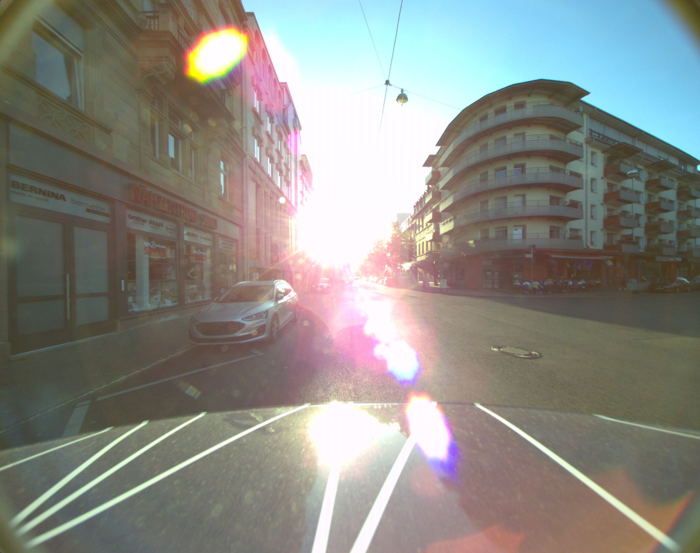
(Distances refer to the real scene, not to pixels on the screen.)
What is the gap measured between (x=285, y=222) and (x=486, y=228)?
64.6 ft

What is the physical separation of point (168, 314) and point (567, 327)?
1324 cm

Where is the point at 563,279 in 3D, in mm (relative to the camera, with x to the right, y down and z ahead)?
(20202, 14, 23378)

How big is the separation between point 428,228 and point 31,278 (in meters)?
41.2

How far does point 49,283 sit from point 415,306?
12.0 m

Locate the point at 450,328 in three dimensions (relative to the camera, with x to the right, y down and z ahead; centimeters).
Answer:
(299, 149, 740)

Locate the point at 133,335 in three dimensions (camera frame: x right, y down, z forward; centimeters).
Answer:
(-619, 159, 698)

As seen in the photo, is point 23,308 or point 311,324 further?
point 311,324

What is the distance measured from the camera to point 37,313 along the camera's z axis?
503 centimetres

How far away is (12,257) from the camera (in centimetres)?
468

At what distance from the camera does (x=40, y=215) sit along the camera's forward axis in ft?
17.1

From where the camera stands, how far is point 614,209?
27942mm

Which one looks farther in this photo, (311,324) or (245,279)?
(245,279)

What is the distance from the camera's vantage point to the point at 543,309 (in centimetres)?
1169

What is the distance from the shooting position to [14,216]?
4.65m

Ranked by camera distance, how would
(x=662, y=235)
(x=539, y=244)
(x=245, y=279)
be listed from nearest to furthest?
(x=245, y=279) < (x=539, y=244) < (x=662, y=235)

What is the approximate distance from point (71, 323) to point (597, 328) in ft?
47.3

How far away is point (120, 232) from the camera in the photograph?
264 inches

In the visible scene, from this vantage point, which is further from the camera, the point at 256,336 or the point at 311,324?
the point at 311,324

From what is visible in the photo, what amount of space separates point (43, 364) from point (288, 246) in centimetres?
2001

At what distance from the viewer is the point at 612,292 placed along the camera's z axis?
23.2m

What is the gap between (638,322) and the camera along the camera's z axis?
29.2 feet

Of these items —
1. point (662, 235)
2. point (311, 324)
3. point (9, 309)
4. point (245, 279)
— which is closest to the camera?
point (9, 309)
